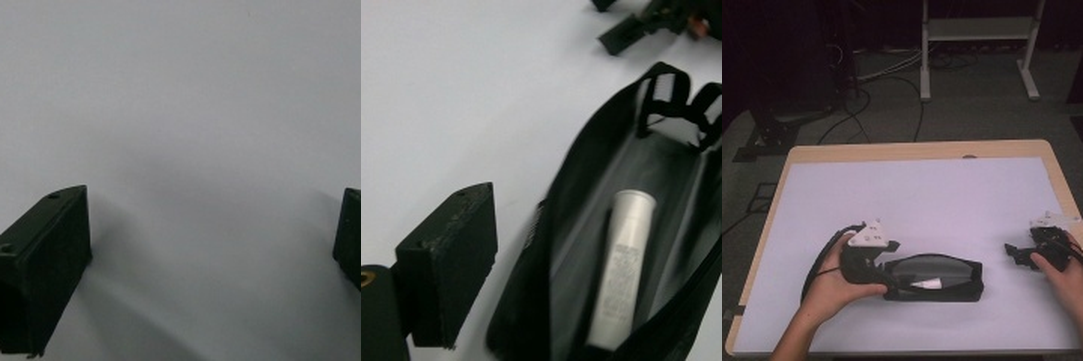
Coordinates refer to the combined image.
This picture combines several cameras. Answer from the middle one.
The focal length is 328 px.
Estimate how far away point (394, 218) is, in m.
0.203
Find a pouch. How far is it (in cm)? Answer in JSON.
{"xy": [644, 249], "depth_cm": 20.4}
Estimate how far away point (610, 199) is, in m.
0.226
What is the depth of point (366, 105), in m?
0.253
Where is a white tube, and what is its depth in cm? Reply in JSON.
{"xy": [622, 271], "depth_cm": 19.1}
